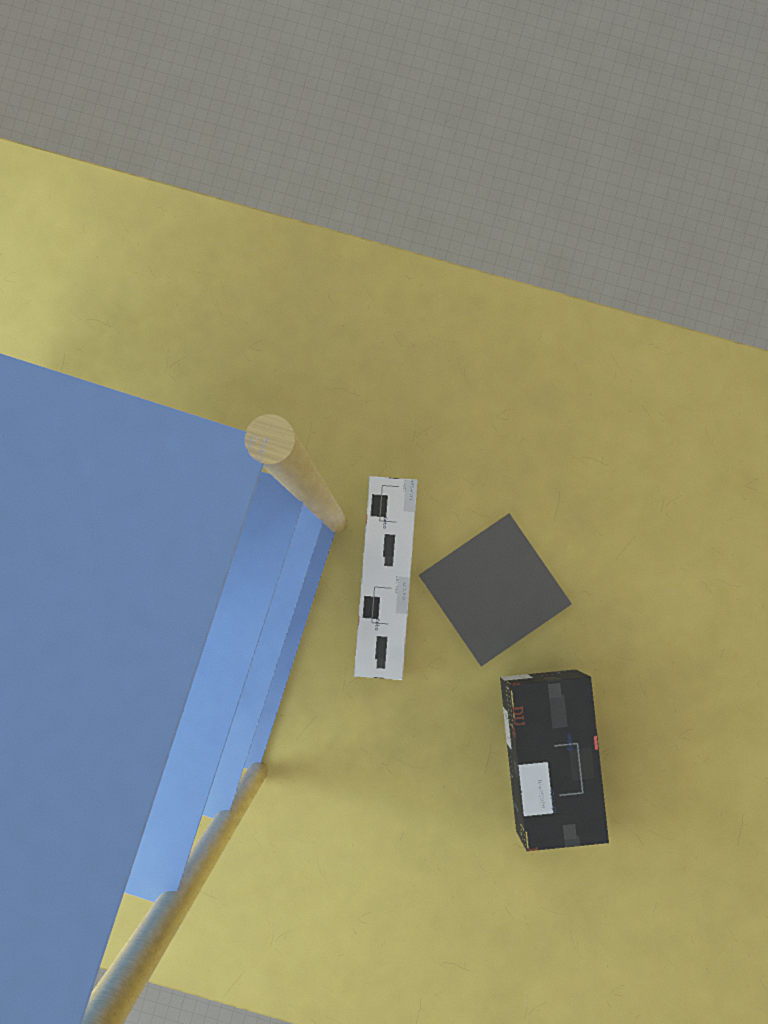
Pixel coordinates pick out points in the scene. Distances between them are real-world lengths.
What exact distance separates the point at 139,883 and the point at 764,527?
28.08 inches

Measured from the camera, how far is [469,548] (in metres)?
1.138

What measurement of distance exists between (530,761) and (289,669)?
0.239 meters

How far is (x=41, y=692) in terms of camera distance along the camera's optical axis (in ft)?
1.442

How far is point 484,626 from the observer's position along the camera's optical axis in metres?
1.134

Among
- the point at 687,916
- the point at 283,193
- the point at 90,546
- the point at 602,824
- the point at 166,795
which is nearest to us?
the point at 90,546

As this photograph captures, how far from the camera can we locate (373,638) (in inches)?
43.36

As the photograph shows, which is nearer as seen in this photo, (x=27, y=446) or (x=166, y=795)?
(x=27, y=446)

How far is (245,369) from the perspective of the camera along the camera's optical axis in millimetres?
1151

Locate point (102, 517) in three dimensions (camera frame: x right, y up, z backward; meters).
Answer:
(-0.103, -0.002, -0.443)

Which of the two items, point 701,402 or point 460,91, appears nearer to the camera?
point 701,402

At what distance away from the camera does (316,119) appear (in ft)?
6.221

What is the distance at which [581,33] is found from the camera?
1.904 metres

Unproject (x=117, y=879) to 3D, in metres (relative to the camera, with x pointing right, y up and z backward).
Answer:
(-0.096, -0.132, -0.436)

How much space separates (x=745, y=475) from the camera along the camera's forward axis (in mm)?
1146

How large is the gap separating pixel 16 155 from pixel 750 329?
3.834ft

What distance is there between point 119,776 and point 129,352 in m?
0.769
